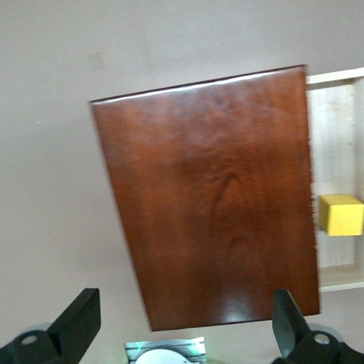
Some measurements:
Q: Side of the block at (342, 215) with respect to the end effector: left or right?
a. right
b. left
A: a
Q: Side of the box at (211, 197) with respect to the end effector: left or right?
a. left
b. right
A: b
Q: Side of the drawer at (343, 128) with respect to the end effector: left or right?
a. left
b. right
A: b
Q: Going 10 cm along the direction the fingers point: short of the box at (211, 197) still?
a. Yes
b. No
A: a
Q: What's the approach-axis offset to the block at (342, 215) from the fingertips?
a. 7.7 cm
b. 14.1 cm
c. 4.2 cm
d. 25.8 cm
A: d
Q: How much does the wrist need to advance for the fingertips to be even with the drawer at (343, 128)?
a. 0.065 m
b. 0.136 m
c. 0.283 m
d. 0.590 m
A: c
